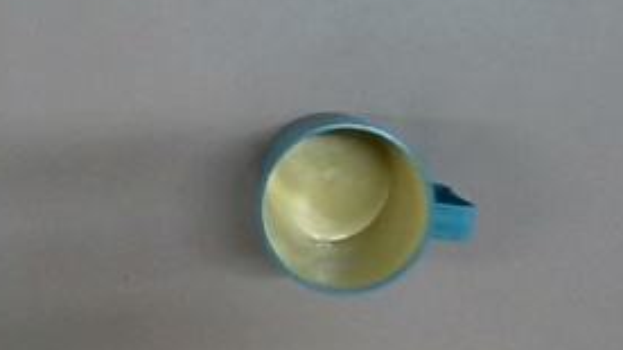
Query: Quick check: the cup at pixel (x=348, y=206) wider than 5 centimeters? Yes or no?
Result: yes
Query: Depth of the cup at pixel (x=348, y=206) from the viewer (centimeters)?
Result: Its depth is about 49.6 centimeters.
